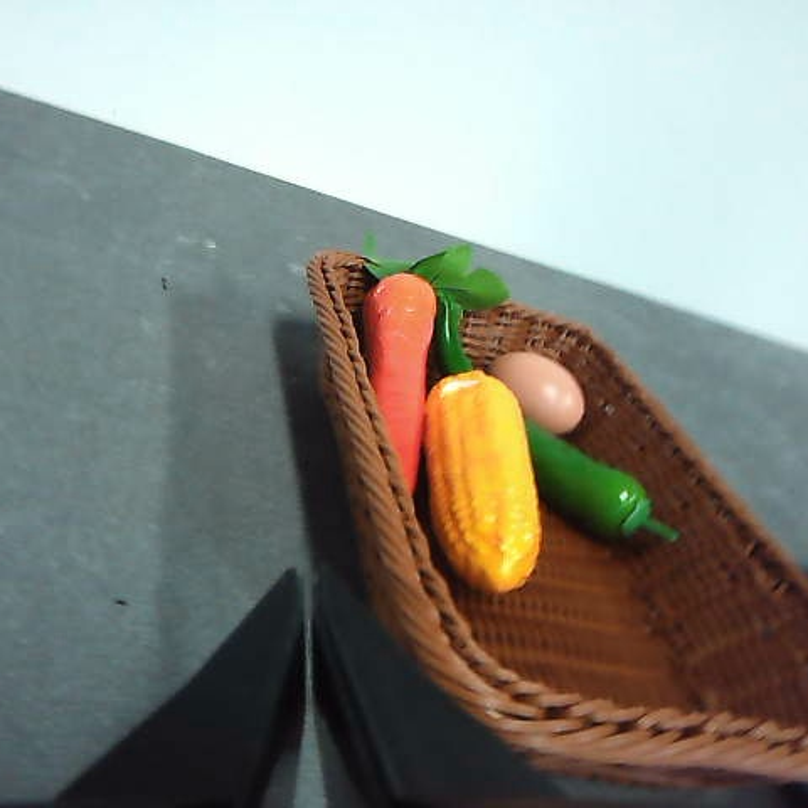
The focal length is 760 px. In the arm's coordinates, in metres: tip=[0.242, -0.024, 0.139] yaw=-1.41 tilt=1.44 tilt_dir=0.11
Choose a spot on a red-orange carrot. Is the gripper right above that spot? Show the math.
Red-orange carrot: at (398, 362)
Where the gripper would land: below the image
Offset right in the image ≈ 0.065 m
Offset up in the image ≈ 0.243 m
Image right, in the arm's axes = (cos(yaw), sin(yaw)) = (cos(-1.41), sin(-1.41)) = (0.160, -0.987)
Image up, in the arm's axes = (-sin(yaw), cos(yaw)) = (0.987, 0.160)
Move = offset right * image right + offset up * image up = 0.065 * (0.160, -0.987) + 0.243 * (0.987, 0.160) = (0.250, -0.025) m
Goal = tip + move = (0.242, -0.024) + (0.250, -0.025) = (0.492, -0.049) m
Length of the move = sqrt(0.250^2 + (-0.025)^2) = 0.251 m
Lined up (within 0.02 m)? 0.251 >= 0.02, so no
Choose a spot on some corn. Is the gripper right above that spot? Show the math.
Corn: at (482, 480)
Where the gripper would land: below the image
Offset right in the image ≈ 0.094 m
Offset up in the image ≈ 0.161 m
Image right, in the arm's axes = (cos(yaw), sin(yaw)) = (cos(-1.41), sin(-1.41)) = (0.160, -0.987)
Image up, in the arm's axes = (-sin(yaw), cos(yaw)) = (0.987, 0.160)
Move = offset right * image right + offset up * image up = 0.094 * (0.160, -0.987) + 0.161 * (0.987, 0.160) = (0.174, -0.067) m
Goal = tip + move = (0.242, -0.024) + (0.174, -0.067) = (0.416, -0.091) m
Length of the move = sqrt(0.174^2 + (-0.067)^2) = 0.186 m
Lined up (within 0.02 m)? 0.186 >= 0.02, so no
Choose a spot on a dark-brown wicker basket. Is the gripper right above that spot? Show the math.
Dark-brown wicker basket: at (633, 648)
Where the gripper would land: below the image
Offset right in the image ≈ 0.182 m
Offset up in the image ≈ 0.143 m
Image right, in the arm's axes = (cos(yaw), sin(yaw)) = (cos(-1.41), sin(-1.41)) = (0.160, -0.987)
Image up, in the arm's axes = (-sin(yaw), cos(yaw)) = (0.987, 0.160)
Move = offset right * image right + offset up * image up = 0.182 * (0.160, -0.987) + 0.143 * (0.987, 0.160) = (0.170, -0.157) m
Goal = tip + move = (0.242, -0.024) + (0.170, -0.157) = (0.412, -0.181) m
Length of the move = sqrt(0.170^2 + (-0.157)^2) = 0.231 m
Lined up (within 0.02 m)? 0.231 >= 0.02, so no
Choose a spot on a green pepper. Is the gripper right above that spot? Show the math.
Green pepper: at (586, 483)
Where the gripper would land: below the image
Offset right in the image ≈ 0.166 m
Offset up in the image ≈ 0.212 m
Image right, in the arm's axes = (cos(yaw), sin(yaw)) = (cos(-1.41), sin(-1.41)) = (0.160, -0.987)
Image up, in the arm's axes = (-sin(yaw), cos(yaw)) = (0.987, 0.160)
Move = offset right * image right + offset up * image up = 0.166 * (0.160, -0.987) + 0.212 * (0.987, 0.160) = (0.236, -0.130) m
Goal = tip + move = (0.242, -0.024) + (0.236, -0.130) = (0.478, -0.154) m
Length of the move = sqrt(0.236^2 + (-0.130)^2) = 0.269 m
Lined up (within 0.02 m)? 0.269 >= 0.02, so no
